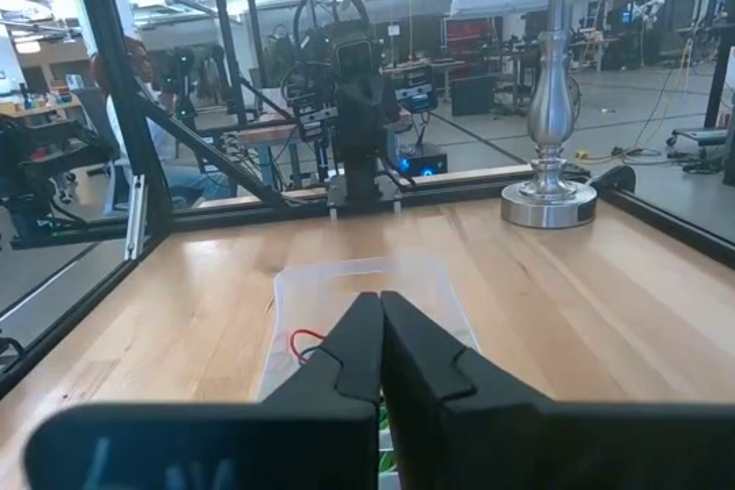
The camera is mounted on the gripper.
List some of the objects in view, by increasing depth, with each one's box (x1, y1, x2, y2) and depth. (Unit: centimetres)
clear plastic container: [257, 255, 479, 490]; 50.2 cm
silver metal lamp base: [501, 182, 598, 229]; 62.1 cm
black computer tower: [451, 76, 494, 116]; 348.5 cm

